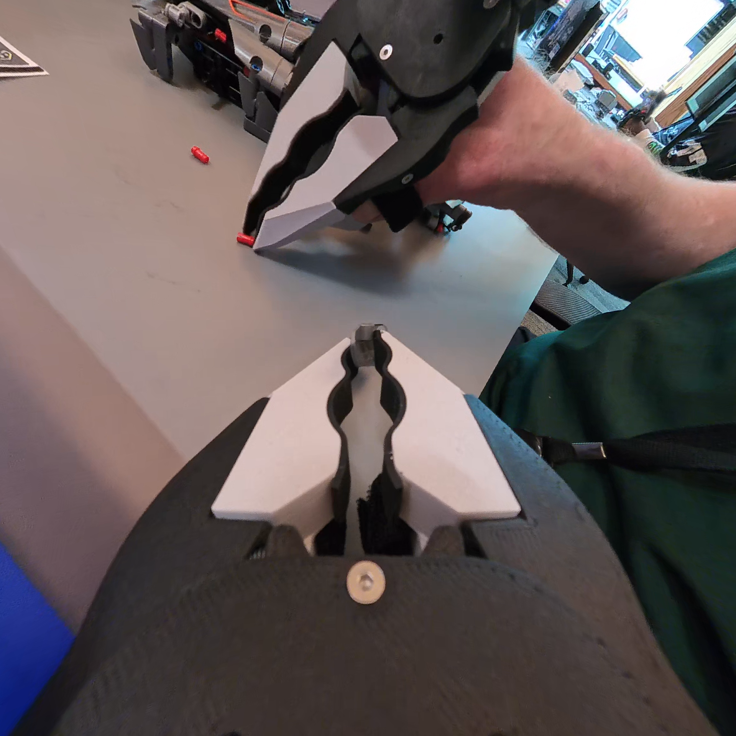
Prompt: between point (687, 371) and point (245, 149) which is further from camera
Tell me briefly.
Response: Point (245, 149), it's more distant.

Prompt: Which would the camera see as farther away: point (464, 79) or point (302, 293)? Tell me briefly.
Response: Point (302, 293), I'd say.

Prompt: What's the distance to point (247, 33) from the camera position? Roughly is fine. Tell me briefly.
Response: 21 cm or so.

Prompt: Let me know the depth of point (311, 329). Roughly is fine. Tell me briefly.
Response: Point (311, 329) sits about 19 cm away.

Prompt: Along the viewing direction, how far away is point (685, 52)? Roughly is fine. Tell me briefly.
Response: It's roughly 375 cm from the lens.

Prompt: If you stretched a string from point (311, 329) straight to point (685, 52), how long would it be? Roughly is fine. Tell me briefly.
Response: Roughly 650 cm in a straight line.

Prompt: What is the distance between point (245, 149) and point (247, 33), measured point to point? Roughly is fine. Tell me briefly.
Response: Close to 7 cm.

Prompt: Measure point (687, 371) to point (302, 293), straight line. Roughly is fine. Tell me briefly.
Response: roughly 23 cm

